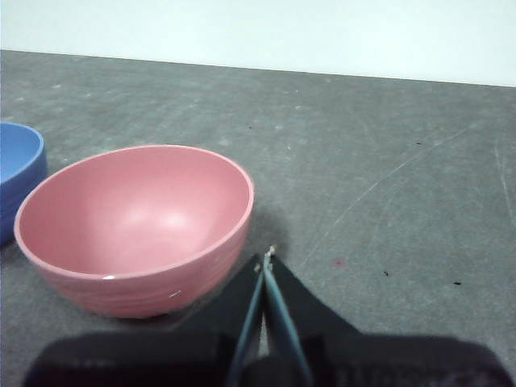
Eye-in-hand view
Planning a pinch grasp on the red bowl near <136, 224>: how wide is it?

It's about 13.7 centimeters across.

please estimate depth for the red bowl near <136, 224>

Its depth is about 30.5 centimeters.

